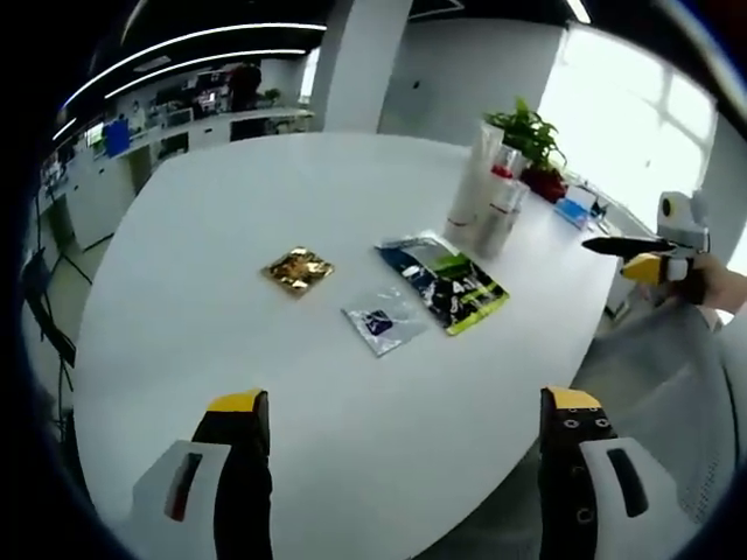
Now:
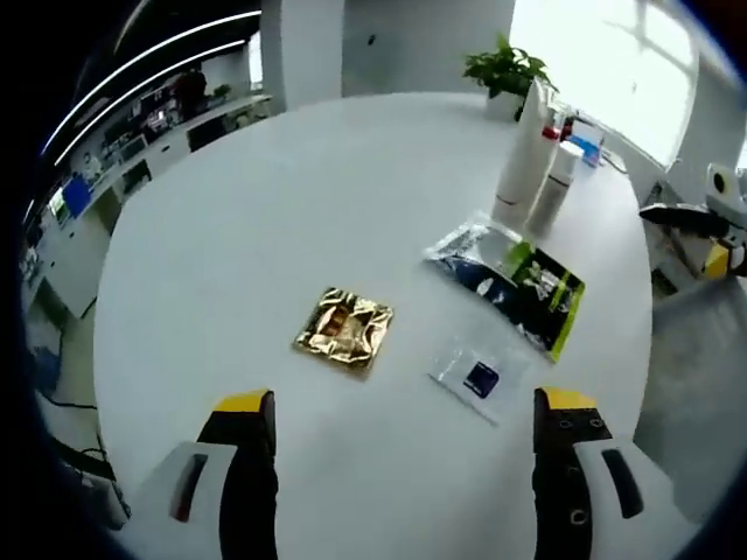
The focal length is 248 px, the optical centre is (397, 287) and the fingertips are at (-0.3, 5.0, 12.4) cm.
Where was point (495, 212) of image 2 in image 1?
[446, 232]
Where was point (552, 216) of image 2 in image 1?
[495, 240]
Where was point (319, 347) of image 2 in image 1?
[276, 274]
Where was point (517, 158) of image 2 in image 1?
[464, 186]
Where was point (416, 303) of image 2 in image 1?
[354, 268]
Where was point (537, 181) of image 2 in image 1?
[480, 208]
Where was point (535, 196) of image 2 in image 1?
[478, 220]
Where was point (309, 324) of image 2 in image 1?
[277, 263]
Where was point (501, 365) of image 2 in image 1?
[400, 320]
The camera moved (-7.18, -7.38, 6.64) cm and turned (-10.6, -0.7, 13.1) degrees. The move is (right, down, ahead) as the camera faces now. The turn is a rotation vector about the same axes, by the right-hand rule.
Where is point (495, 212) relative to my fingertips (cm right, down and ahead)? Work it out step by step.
In image 1: (446, 232)
Lens distortion: too large to triangulate
Estimated depth ≈ 27.9 cm
Right of the camera ≈ 12.1 cm
Down from the camera ≈ -9.2 cm
Offset = (right, down, depth) − fingertips = (12.1, -9.2, 27.9) − (-0.3, 5.0, 12.4) = (12.4, -14.2, 15.5) cm
Between the fingers? no
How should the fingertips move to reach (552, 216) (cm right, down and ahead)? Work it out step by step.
In image 1: (495, 240)
Lens distortion: too large to triangulate
Estimated depth ≈ 24.6 cm
Right of the camera ≈ 18.6 cm
Down from the camera ≈ -8.6 cm
Offset = (right, down, depth) − fingertips = (18.6, -8.6, 24.6) − (-0.3, 5.0, 12.4) = (18.9, -13.6, 12.2) cm
Between the fingers? no
